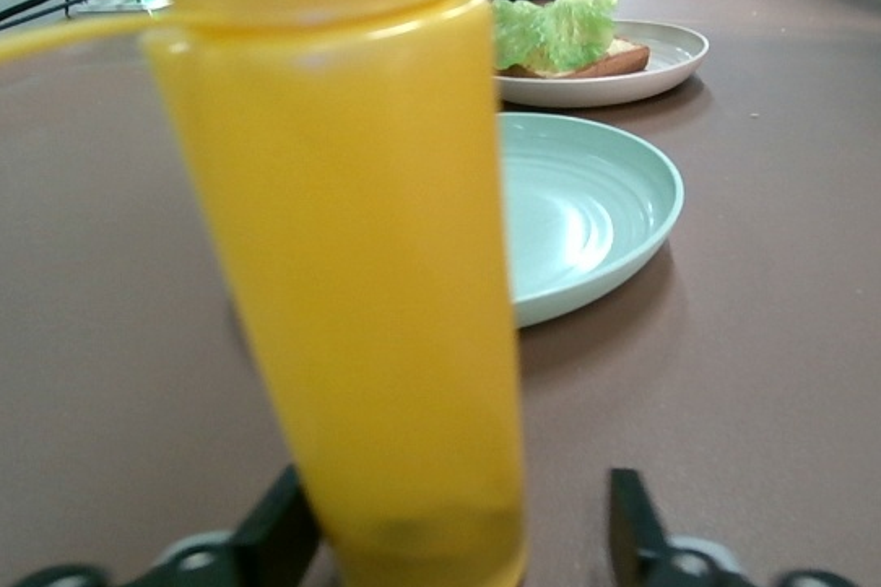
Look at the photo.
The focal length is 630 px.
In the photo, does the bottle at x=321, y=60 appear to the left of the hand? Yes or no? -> yes
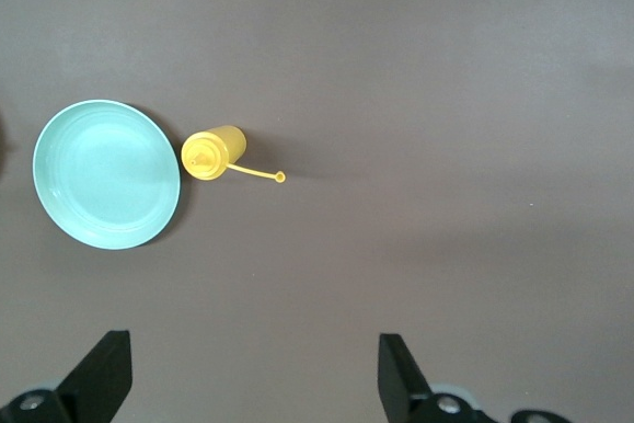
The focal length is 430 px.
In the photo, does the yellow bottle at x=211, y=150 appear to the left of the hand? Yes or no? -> yes
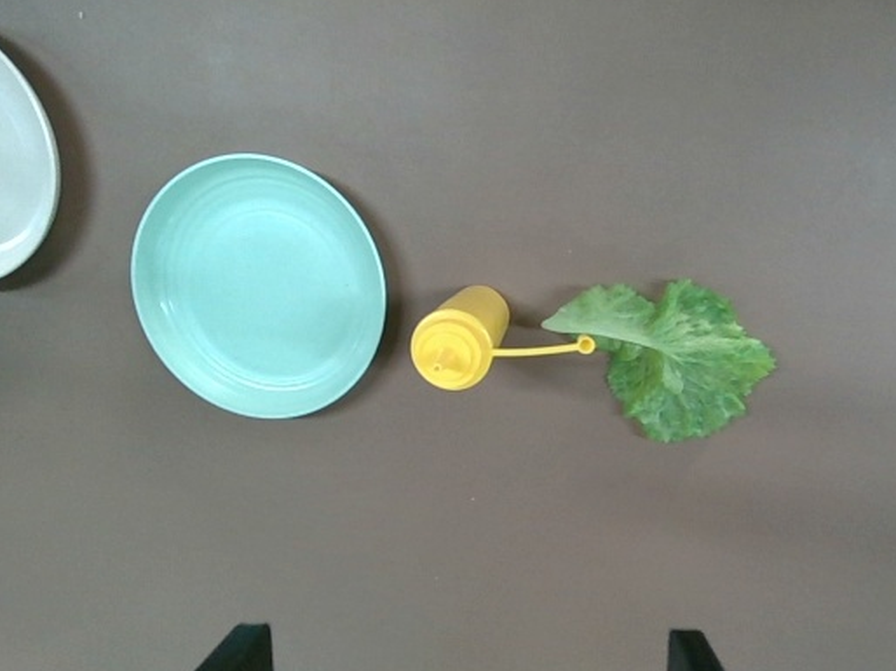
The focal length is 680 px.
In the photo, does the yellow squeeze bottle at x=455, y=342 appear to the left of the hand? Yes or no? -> yes
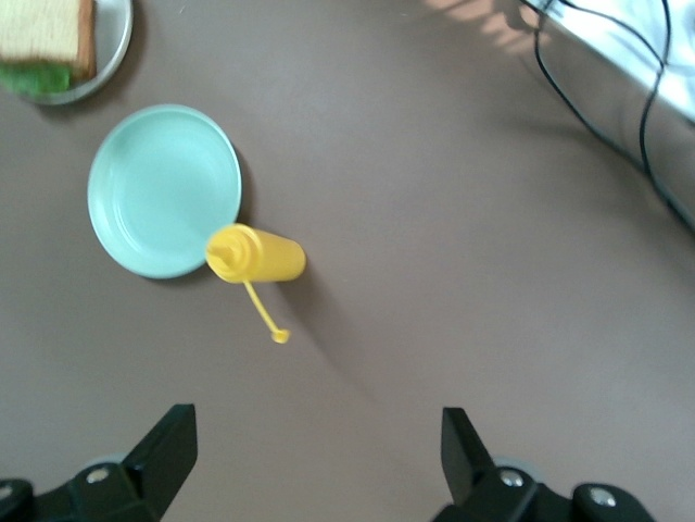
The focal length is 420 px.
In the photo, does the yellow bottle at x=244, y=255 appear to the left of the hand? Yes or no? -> yes
